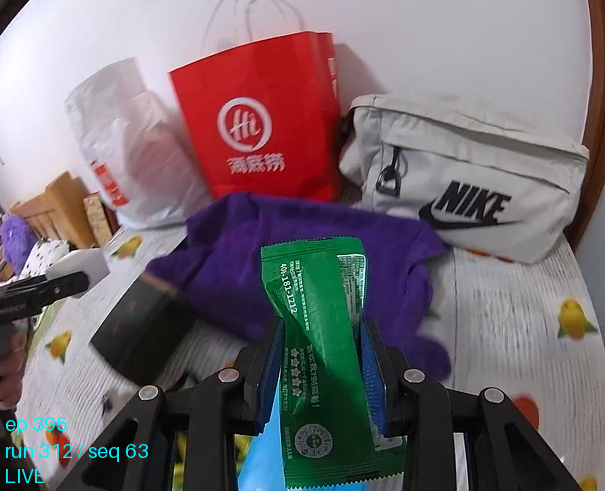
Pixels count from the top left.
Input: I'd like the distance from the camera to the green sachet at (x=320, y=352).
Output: 10.3 centimetres.
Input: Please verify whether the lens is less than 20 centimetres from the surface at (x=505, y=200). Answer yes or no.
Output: No.
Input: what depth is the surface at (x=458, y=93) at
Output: 33.4 centimetres.
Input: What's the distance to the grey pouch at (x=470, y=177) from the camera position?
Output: 26.1 centimetres.
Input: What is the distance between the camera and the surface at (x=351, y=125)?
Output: 37.4 centimetres.
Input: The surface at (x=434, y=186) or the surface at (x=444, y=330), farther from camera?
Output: The surface at (x=434, y=186).
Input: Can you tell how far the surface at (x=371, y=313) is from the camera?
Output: 27.2 centimetres.
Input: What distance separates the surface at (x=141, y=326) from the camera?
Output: 24.1 centimetres.
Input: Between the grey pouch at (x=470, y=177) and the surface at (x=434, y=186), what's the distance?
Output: 4.6 centimetres.
